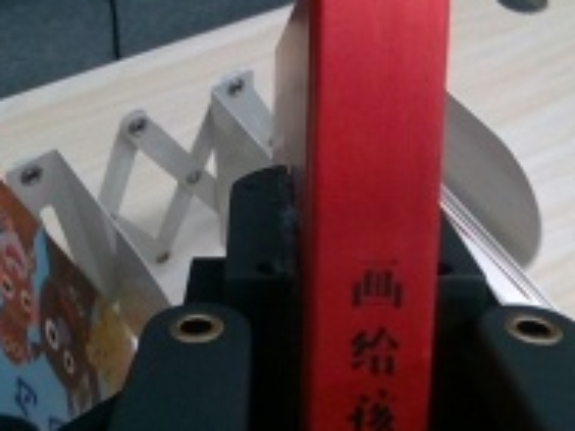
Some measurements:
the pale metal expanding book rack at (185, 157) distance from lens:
0.329 m.
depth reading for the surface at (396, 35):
0.061 m.
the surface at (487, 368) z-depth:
0.070 m.
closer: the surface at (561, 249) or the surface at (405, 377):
The surface at (405, 377).
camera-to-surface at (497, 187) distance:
0.279 m.
